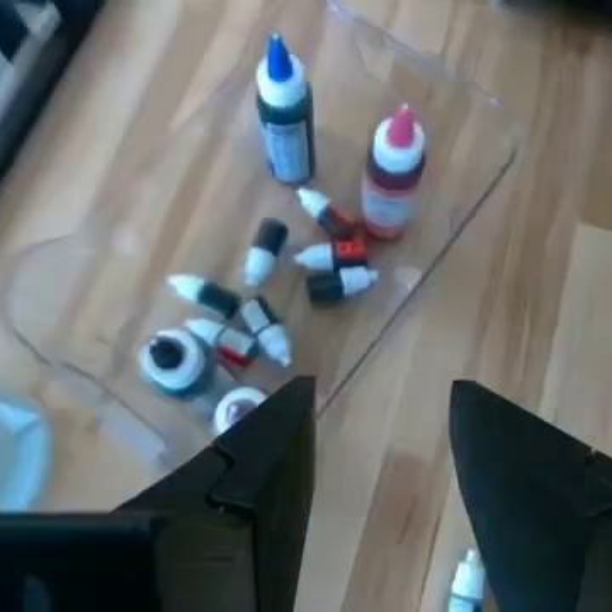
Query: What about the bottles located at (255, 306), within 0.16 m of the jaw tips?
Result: nope
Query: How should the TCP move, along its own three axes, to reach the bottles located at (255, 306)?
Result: left 0.069 m, down 0.065 m, forward 0.242 m
